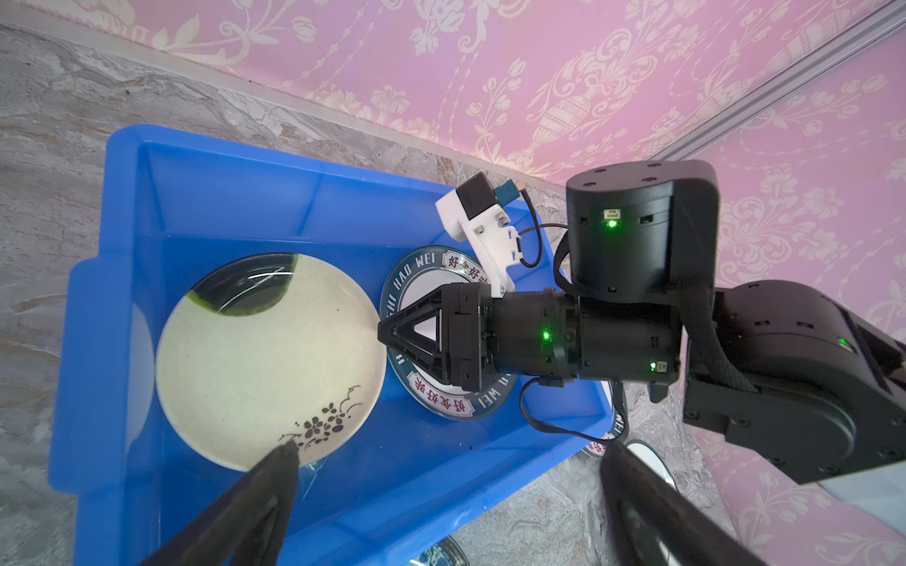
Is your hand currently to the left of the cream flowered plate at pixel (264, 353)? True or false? False
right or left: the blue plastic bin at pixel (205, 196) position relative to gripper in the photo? left
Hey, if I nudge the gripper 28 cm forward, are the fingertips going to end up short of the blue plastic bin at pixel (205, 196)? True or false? False
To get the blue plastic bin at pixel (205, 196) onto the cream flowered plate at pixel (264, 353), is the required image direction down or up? down
